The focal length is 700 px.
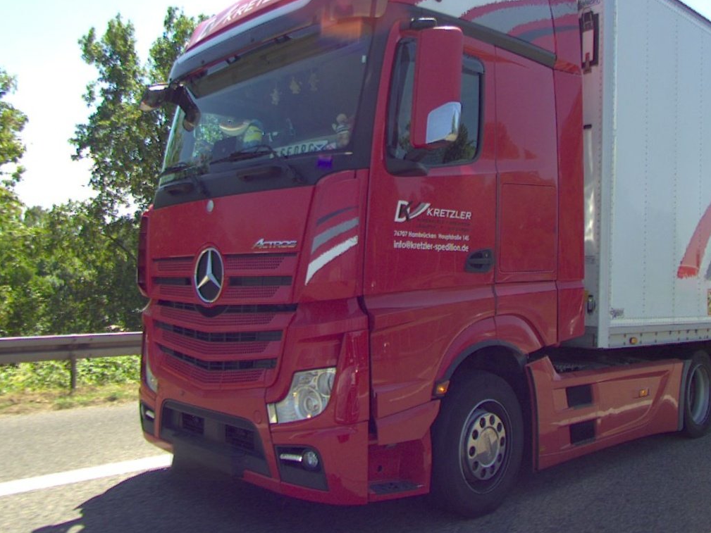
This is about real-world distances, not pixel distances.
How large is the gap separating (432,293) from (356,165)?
0.90 meters

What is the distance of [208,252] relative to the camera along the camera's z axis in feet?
18.4

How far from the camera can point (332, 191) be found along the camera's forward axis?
14.8 feet

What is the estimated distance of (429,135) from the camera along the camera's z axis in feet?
14.1

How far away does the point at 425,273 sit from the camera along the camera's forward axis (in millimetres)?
4248

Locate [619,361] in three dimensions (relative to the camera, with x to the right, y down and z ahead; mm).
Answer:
(2217, 778, 6069)

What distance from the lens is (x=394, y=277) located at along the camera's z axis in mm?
4128

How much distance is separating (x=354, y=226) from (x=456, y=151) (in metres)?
0.91

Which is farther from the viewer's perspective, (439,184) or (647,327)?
(647,327)

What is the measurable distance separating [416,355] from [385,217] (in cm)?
84

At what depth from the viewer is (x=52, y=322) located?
17335mm

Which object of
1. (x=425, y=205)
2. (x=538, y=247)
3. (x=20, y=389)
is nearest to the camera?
(x=425, y=205)

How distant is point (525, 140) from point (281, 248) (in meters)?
1.83

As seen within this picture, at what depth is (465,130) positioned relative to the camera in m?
4.28

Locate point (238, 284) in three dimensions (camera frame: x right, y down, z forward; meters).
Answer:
(-0.89, 0.13, 5.25)

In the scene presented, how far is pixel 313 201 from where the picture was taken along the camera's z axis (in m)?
4.59

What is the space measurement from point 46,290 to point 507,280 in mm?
17667

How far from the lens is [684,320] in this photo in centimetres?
659

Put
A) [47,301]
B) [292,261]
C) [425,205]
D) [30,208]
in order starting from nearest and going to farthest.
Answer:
[425,205] < [292,261] < [30,208] < [47,301]

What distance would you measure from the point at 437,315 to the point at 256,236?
152 cm

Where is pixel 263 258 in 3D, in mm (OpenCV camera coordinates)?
(-673, -54, 5041)

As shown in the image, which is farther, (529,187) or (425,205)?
(529,187)
